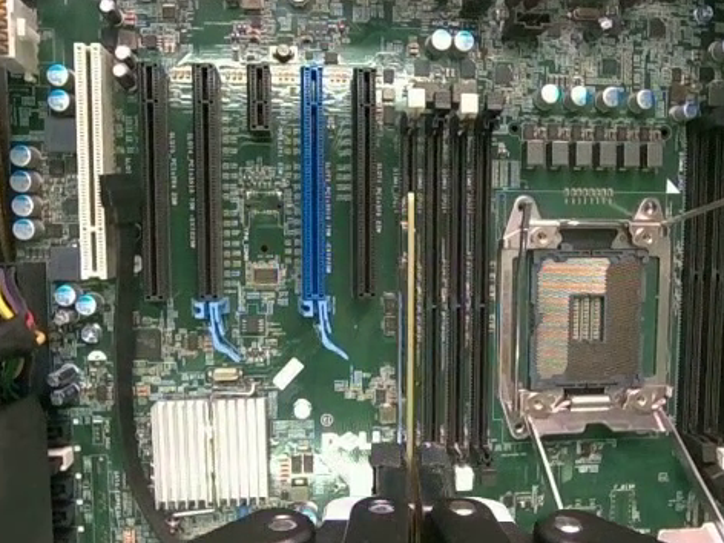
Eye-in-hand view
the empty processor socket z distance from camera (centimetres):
25.5
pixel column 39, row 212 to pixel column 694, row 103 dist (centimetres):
27.0
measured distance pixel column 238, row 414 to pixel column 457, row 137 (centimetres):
14.1
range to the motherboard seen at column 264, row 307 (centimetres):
24.4
